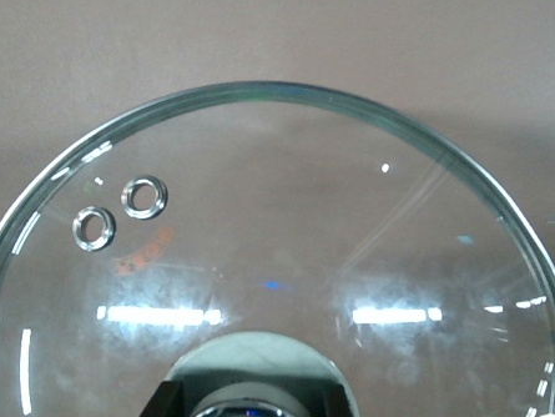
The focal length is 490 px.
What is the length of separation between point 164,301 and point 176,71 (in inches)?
6.63

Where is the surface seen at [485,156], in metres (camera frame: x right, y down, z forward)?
(0.131, -0.032, 0.305)

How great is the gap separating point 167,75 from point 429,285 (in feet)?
0.680

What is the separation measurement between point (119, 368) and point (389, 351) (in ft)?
0.457

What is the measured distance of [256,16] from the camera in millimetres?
307

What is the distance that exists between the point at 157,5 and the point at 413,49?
0.161 m

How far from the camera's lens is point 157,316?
8.14 inches

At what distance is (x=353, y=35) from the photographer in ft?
0.992

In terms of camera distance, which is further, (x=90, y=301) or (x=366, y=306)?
(x=366, y=306)

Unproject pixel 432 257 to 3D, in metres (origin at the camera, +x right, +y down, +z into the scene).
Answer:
(0.085, 0.027, 0.263)

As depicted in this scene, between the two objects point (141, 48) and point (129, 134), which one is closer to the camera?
point (129, 134)

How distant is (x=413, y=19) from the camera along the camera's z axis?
29.7cm

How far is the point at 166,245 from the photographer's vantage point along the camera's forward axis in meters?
0.213

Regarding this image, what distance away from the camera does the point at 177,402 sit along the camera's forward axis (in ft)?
0.481

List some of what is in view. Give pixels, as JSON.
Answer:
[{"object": "lid", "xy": [267, 249]}]

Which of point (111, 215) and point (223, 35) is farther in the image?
point (223, 35)

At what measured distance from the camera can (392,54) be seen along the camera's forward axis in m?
0.302

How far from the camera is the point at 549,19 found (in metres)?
0.289
